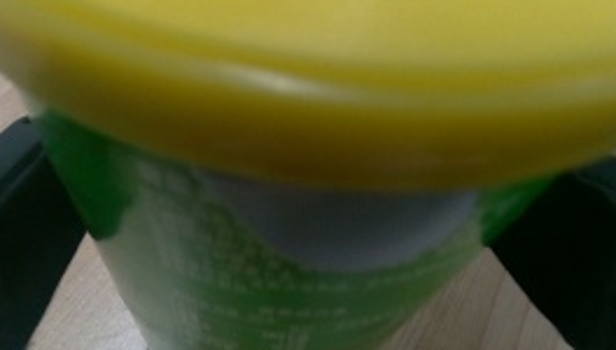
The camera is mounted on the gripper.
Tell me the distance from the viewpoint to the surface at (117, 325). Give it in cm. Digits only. 15.8
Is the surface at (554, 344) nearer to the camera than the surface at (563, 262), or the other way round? surface at (563, 262)
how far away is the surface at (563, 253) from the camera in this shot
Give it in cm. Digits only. 8.6
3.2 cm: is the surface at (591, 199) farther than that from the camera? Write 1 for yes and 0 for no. 1
